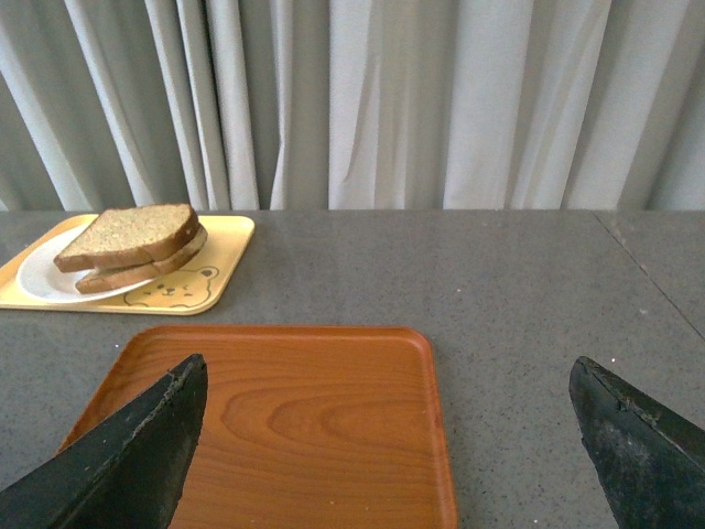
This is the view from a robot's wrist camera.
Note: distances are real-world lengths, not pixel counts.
distance the spot at pixel (582, 122) to the spot at pixel (658, 433)	62 cm.
the spot at pixel (639, 50) observed depth	55 cm.
more distant: the spot at pixel (53, 64) or the spot at pixel (658, 433)	The spot at pixel (53, 64).
the spot at pixel (6, 212) observed depth	73 cm.
sensor-to-spot at pixel (181, 49) distance	59 cm.
the spot at pixel (582, 122) distance from viewpoint	59 cm.
point-to-point distance the spot at pixel (216, 354)–the spot at pixel (639, 50)	63 cm.
